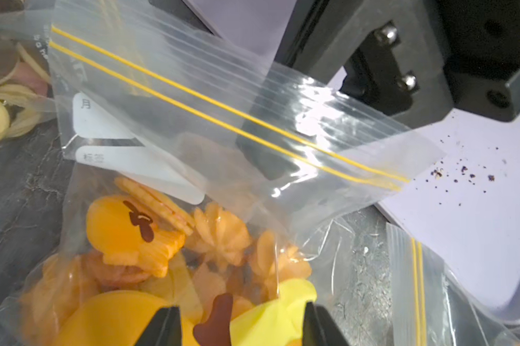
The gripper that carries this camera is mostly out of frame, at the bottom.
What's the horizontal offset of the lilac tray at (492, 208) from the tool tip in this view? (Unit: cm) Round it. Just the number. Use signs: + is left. -20
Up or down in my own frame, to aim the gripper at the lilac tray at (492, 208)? down
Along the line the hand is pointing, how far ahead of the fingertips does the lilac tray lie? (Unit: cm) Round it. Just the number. 15
